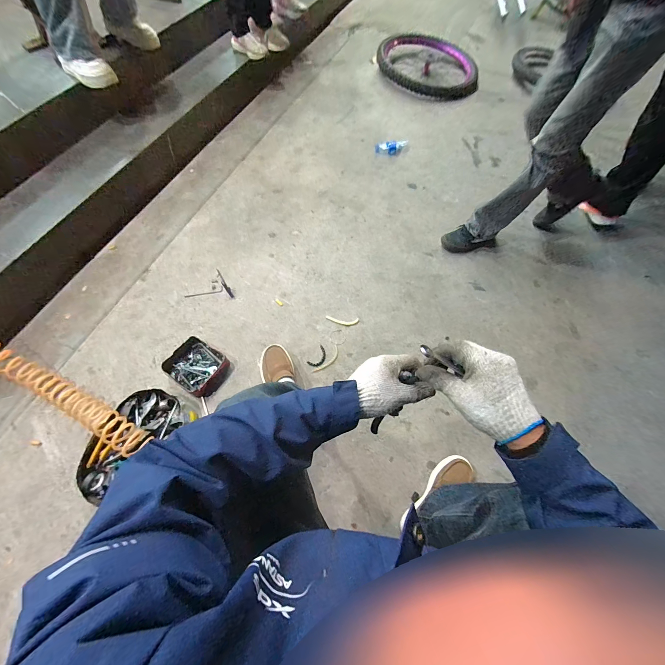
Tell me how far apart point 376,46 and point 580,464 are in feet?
7.995

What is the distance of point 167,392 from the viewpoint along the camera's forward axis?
902 millimetres

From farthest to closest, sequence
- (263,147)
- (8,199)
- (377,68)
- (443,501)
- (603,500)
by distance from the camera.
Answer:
(377,68) > (263,147) > (8,199) > (443,501) > (603,500)

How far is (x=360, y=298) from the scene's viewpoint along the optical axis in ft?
3.621

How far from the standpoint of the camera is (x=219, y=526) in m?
0.277

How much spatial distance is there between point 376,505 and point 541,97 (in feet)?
4.413

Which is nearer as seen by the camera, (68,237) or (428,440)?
(428,440)

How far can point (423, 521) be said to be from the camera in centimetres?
67.7

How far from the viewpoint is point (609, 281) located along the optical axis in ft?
3.712

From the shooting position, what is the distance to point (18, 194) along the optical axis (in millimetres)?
1014

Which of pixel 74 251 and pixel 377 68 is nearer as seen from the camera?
pixel 74 251

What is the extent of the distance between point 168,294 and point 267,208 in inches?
22.00

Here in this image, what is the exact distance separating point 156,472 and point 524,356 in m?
1.139

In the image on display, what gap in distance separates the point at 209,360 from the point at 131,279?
49.1 cm

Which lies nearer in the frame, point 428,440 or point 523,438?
point 523,438

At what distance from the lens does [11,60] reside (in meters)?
1.119

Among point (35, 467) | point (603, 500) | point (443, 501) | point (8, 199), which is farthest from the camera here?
point (8, 199)

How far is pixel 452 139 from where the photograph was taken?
1506 millimetres

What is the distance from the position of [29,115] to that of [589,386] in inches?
84.91

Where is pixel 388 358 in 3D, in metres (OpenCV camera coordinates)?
(0.085, 0.039, 0.436)

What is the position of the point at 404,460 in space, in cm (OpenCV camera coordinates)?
(21.9, 39.0, 86.8)

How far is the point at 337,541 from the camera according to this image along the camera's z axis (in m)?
0.303

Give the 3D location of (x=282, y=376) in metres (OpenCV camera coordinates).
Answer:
(-0.153, 0.134, 0.863)
